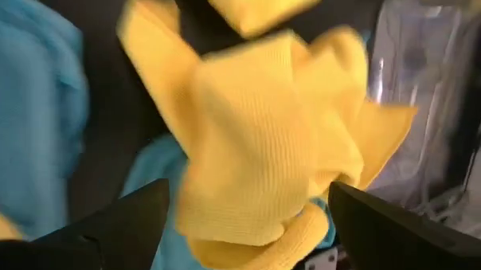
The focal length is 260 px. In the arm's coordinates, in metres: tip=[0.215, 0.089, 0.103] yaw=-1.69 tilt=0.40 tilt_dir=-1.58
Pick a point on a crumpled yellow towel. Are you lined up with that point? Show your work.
Crumpled yellow towel: pixel (266, 128)
Going straight down, the gripper lands at: (230, 168)
Gap right in the image ≈ 0.017 m
Gap up in the image ≈ 0.019 m
Image right, in the arm's axes = (cos(yaw), sin(yaw)) = (cos(-1.69), sin(-1.69)) = (-0.119, -0.993)
Image up, in the arm's axes = (-sin(yaw), cos(yaw)) = (0.993, -0.119)
Move = gap right · image right + gap up · image up = 0.017 · (-0.119, -0.993) + 0.019 · (0.993, -0.119) = (0.017, -0.019) m
New position = tip + move = (0.215, 0.089) + (0.017, -0.019) = (0.232, 0.070) m
Distance to move = √(0.017² + (-0.019)²) = 0.025 m
Lined up (within 0.02 m)? 0.025 ≥ 0.02, so no
